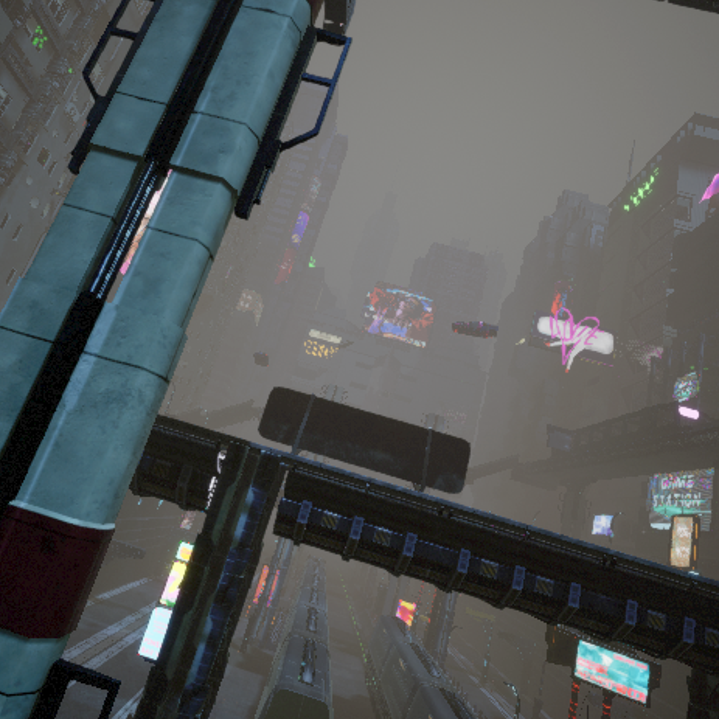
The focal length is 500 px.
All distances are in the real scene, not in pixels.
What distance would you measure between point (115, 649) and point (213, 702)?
20.3m

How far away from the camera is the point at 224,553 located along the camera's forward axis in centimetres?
1420

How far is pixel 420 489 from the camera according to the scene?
55.7 feet

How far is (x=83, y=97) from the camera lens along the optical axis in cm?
3862

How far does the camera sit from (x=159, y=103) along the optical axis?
6.64 metres

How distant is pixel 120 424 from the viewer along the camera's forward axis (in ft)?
17.6

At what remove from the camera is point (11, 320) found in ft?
18.4

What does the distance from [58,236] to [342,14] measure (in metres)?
12.9

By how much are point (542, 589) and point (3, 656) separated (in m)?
11.2

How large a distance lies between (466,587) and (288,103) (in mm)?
11315

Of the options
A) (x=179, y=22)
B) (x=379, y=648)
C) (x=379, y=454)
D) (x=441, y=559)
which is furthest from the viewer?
(x=379, y=648)

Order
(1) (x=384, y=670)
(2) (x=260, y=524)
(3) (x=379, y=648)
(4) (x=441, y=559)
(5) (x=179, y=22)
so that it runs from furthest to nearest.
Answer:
(3) (x=379, y=648), (1) (x=384, y=670), (2) (x=260, y=524), (4) (x=441, y=559), (5) (x=179, y=22)

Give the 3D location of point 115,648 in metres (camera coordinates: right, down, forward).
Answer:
(-14.71, 17.31, 28.86)

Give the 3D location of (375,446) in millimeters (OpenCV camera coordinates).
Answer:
(497, 3210, 18463)

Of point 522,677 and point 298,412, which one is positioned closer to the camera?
point 298,412

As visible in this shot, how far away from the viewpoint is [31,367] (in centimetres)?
547

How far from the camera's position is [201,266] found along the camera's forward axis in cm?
622

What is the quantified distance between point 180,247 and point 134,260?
0.59 metres

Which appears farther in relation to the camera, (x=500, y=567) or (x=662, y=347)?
(x=662, y=347)

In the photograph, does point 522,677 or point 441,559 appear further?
point 522,677

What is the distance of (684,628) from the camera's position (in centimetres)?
1213

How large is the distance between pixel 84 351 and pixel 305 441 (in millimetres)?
13168

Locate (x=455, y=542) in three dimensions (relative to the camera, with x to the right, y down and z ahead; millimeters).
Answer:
(2340, 4559, 12582)
